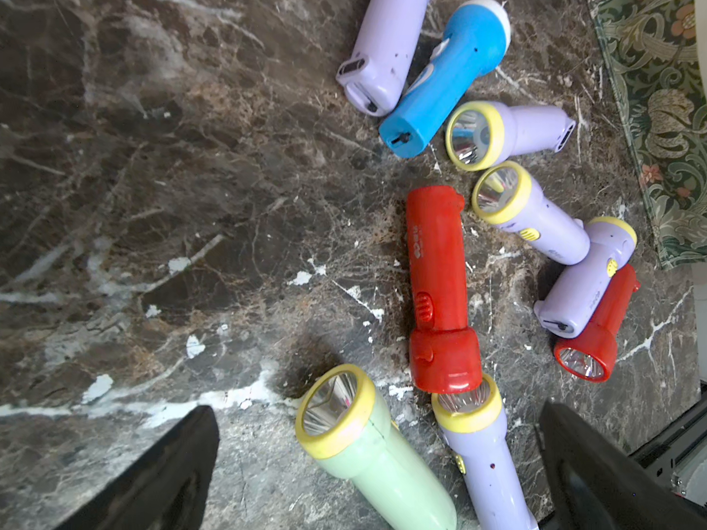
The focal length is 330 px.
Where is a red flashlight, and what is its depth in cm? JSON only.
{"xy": [445, 348], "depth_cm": 19.8}
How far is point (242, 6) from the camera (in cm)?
18.6
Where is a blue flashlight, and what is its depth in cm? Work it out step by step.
Position in the image: (468, 54)
Edges: (399, 156), (498, 3)
Size in pixels = √((498 - 399)² + (156 - 3)²) = 182 px
Physical size ≈ 11.9 cm
Distance = focal length × physical size / size in pixels = 330 × 11.9 / 182 = 21.6 cm
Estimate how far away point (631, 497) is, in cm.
6.3
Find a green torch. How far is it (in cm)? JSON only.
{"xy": [347, 430], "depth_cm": 15.7}
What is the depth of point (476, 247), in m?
0.270
